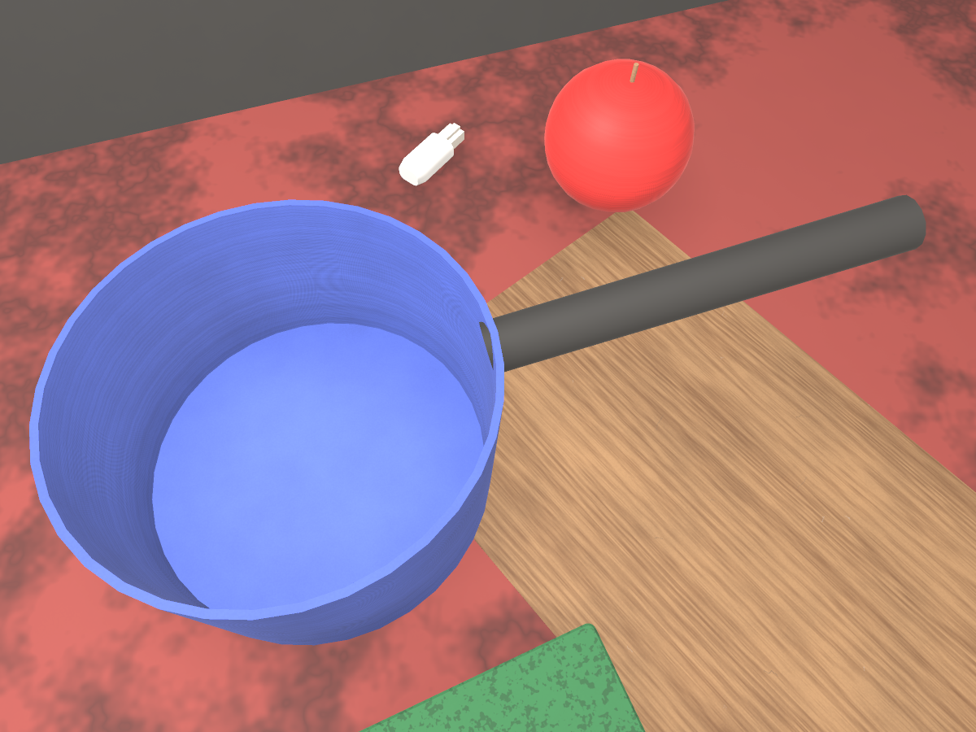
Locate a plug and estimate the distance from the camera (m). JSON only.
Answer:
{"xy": [431, 154], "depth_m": 0.415}

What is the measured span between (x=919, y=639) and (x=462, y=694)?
206mm

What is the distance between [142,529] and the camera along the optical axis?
29.6 cm

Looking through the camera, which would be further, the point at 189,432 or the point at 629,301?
the point at 189,432

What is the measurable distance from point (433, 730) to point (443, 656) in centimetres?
4.1

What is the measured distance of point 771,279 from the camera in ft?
0.849

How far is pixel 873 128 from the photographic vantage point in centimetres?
45.5

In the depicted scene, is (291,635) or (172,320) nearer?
(291,635)

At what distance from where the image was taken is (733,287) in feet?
0.849

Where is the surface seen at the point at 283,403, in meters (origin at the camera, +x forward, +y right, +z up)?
(0.344, -0.104, -0.019)

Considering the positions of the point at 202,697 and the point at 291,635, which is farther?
the point at 202,697

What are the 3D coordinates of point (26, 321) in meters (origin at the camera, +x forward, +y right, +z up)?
(0.368, -0.250, 0.024)

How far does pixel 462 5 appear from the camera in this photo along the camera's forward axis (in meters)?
0.697

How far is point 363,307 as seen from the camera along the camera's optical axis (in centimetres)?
35.1

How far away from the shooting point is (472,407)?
13.61 inches

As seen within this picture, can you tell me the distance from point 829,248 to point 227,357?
11.24 inches

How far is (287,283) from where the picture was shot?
1.092 feet

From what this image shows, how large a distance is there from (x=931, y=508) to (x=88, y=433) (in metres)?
0.383
